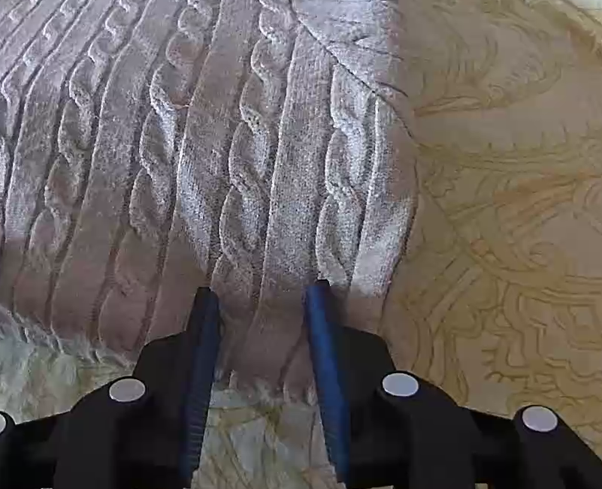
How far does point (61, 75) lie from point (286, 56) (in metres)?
0.077

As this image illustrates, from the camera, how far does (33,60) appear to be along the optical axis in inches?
5.47

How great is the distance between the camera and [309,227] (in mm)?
121

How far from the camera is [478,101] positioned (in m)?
0.200

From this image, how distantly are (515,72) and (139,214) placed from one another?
19.6 cm

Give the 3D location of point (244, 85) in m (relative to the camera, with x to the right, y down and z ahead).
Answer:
(-0.017, -0.049, 0.135)

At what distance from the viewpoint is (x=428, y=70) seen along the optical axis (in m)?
0.210

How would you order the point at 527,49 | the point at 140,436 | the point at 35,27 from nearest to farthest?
the point at 140,436, the point at 35,27, the point at 527,49

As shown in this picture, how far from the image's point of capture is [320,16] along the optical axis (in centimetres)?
15.0

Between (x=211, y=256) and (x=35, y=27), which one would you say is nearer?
(x=211, y=256)

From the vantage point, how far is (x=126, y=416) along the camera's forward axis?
2.87 inches

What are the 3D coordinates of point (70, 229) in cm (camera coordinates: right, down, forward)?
(-6.6, -0.3, 12.2)

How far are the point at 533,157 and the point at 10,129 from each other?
205 mm

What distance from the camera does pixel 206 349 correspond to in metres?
0.099

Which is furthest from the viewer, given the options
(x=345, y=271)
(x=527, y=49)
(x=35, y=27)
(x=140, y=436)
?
(x=527, y=49)

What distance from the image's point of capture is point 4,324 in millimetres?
131

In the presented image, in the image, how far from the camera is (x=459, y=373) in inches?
5.51

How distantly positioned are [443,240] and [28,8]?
0.201 m

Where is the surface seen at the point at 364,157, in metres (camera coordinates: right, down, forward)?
(0.017, -0.023, 0.123)

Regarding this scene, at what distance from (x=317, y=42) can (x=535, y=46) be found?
0.159 meters

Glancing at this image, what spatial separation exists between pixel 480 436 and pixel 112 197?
109 mm

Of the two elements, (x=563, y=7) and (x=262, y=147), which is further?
(x=563, y=7)

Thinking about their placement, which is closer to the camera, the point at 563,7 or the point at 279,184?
the point at 279,184
